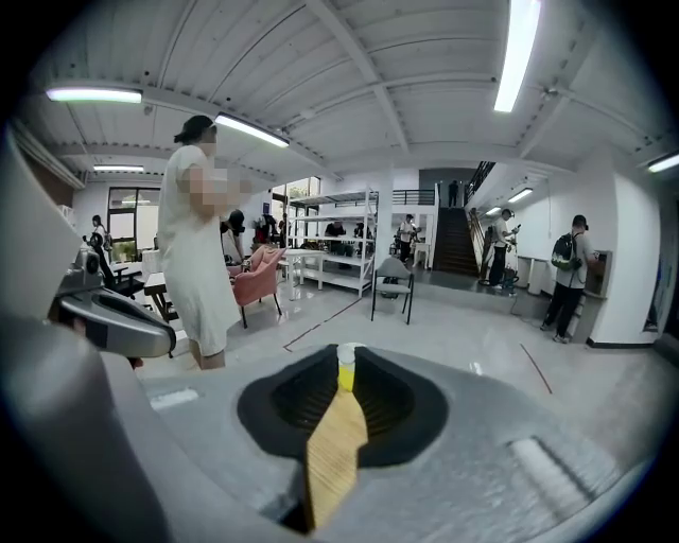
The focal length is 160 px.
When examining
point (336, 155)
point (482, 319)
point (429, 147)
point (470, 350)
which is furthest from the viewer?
point (336, 155)

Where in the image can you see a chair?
(395, 281)

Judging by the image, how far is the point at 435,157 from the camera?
2.352 meters

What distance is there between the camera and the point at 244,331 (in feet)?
5.152

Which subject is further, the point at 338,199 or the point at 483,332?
the point at 338,199

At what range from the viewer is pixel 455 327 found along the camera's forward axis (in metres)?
1.827

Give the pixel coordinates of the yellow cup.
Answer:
(346,373)

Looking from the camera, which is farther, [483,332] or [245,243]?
[245,243]

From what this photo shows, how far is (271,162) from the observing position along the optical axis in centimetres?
353.3

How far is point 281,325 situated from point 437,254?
191.28 inches

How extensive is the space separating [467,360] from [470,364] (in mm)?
63

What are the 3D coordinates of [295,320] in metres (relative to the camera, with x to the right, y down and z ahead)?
(-0.588, 0.673, 1.931)

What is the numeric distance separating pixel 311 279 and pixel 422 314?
2549 millimetres

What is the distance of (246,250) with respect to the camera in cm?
556.7

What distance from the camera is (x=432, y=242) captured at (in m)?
4.303

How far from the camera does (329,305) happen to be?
2.423 metres

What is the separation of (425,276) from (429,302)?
1.116 metres

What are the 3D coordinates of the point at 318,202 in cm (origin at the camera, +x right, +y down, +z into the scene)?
(-55.1, -156.3, 364.1)

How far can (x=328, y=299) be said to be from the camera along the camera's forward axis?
2.675 m
